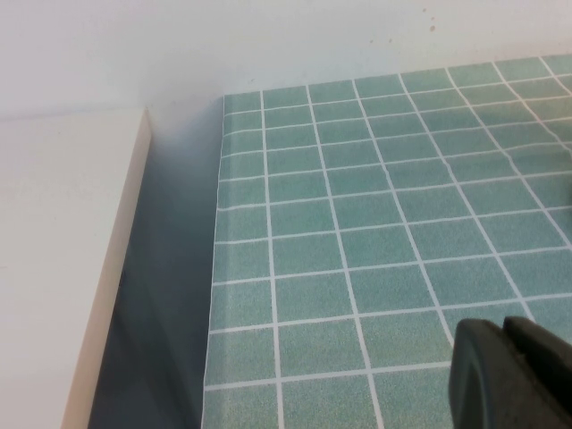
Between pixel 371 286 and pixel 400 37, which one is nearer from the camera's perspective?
pixel 371 286

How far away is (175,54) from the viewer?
0.570 m

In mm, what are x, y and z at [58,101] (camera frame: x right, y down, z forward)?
(-246, -132, 596)

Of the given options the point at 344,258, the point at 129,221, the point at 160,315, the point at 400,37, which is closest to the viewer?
the point at 344,258

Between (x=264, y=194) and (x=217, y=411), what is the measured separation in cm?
19.9

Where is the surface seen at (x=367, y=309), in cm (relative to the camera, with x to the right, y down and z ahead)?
(5.2, 5.4, 33.4)

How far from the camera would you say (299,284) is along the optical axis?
35.6 centimetres

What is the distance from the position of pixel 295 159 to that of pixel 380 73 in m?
0.185

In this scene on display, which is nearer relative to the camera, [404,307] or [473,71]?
[404,307]

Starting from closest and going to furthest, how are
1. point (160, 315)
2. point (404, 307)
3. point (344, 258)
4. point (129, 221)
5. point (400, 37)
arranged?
point (404, 307)
point (344, 258)
point (129, 221)
point (400, 37)
point (160, 315)

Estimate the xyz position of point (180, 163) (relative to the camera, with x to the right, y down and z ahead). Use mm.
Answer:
(-124, -71, 652)

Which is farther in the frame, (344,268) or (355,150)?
(355,150)

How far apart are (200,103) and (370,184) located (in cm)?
25.4

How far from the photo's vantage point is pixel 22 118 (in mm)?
607

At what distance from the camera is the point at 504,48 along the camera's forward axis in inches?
23.20

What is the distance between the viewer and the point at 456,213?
0.402 m

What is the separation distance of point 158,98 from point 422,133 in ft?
0.951

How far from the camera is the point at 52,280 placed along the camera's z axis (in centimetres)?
38.9

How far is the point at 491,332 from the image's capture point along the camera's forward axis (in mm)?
102

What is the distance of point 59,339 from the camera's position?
34.4 centimetres

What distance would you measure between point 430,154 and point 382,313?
0.191 meters

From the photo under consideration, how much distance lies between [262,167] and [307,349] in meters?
0.207

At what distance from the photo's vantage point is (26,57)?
563 mm
